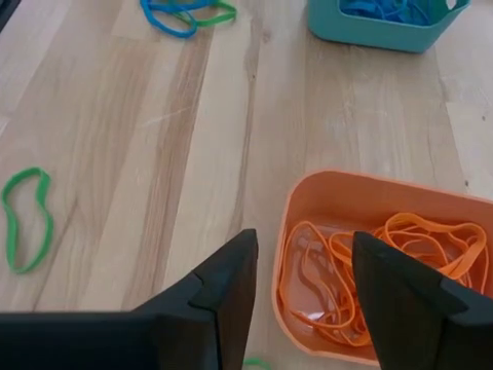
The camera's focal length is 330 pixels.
1. What's the forward offset of the teal basket @ (340, 27) from the fingertips along the tool axis? Use mm. Just the number.
260
2. What's the forward offset of the orange basket @ (344, 200) from the fingertips along the tool axis? Use mm. Just the number.
107
3. Gripper pointing at the orange basket @ (344, 200) with under 30 millimetres of offset from its axis?
No
4. Estimate the vertical offset, in the tool frame, from the end-effector axis to the teal basket @ (340, 27). Use mm.
up 88
5. Need the left-right offset of the teal basket @ (340, 27) wrt the fingertips. Use mm.
right 51
